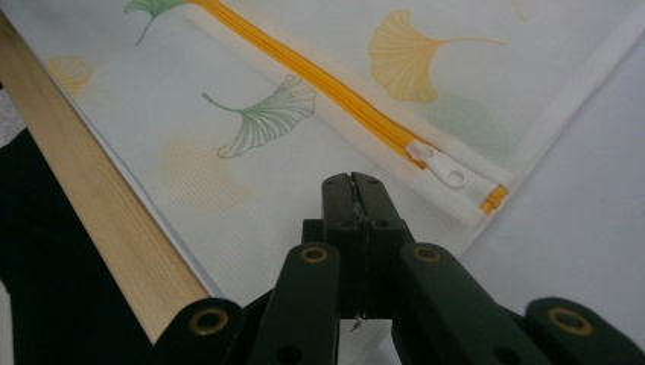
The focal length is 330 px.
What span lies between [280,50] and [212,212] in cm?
9.2

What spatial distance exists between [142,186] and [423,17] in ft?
0.523

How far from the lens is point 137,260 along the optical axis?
160 millimetres

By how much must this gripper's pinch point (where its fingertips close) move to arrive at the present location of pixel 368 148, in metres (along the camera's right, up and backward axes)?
(0.011, 0.021, -0.025)

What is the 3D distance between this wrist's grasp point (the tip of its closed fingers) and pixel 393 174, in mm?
28

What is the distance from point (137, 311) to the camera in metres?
0.149

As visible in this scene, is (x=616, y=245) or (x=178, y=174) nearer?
(x=616, y=245)

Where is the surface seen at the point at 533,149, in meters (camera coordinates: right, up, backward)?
(0.082, 0.013, -0.128)

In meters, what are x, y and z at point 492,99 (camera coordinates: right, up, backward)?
(0.073, 0.035, -0.140)

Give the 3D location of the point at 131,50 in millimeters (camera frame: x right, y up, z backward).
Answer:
(-113, 78, -195)

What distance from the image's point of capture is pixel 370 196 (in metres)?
0.083

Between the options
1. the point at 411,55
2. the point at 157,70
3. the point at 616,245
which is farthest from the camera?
the point at 157,70

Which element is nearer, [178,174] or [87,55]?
[178,174]

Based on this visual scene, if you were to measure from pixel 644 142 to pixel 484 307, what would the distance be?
4.96 inches

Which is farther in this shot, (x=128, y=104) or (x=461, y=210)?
(x=128, y=104)

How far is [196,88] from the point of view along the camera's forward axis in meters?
0.169

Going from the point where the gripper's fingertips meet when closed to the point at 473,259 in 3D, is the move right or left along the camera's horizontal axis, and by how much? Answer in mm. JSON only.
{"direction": "right", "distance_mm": 43}

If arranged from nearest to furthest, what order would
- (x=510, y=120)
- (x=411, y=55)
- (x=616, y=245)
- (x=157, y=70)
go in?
(x=616, y=245) → (x=510, y=120) → (x=411, y=55) → (x=157, y=70)

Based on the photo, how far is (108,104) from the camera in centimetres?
17.6

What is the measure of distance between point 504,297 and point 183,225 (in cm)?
12.0

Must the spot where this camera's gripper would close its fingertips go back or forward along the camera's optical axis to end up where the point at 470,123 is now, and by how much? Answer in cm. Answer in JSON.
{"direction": "forward", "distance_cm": 2.4}

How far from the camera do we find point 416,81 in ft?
0.492

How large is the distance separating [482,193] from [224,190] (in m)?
0.102

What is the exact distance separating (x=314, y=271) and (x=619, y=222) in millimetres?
115

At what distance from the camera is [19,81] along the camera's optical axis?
240 mm

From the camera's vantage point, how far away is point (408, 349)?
6.4 centimetres

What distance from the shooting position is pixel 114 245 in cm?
16.6
